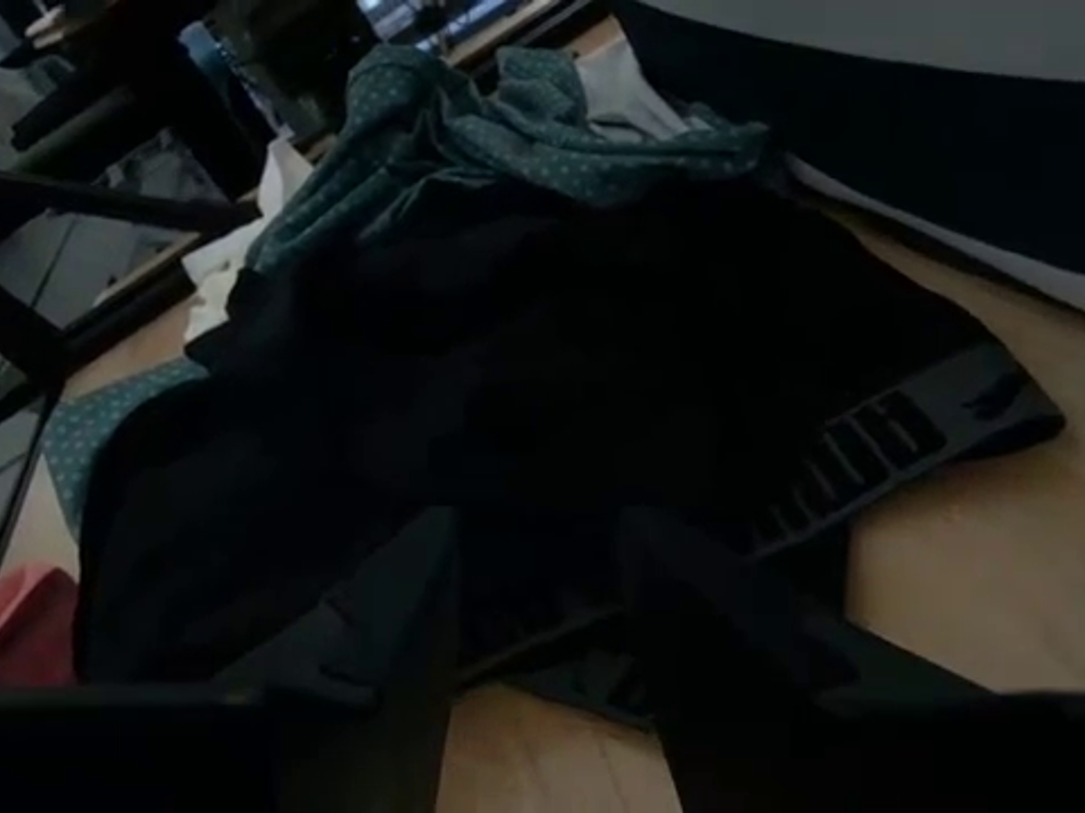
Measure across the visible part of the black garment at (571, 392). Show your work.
Physical span ~ 29.8 cm
Edge pixels: (82, 569), (899, 275)
Span in the image = sqrt((899 - 82)**2 + (569 - 275)**2) = 868 px
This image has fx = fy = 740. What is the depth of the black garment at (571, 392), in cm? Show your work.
Distance = focal length * physical span / span in the image = 740 * 29.8 / 868 = 25.4 cm
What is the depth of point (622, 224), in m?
0.305
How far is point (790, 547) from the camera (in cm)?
21.6
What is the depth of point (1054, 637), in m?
0.174
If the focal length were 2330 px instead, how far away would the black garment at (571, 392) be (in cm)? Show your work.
Distance = focal length * physical span / span in the image = 2330 * 29.8 / 868 = 80.0 cm
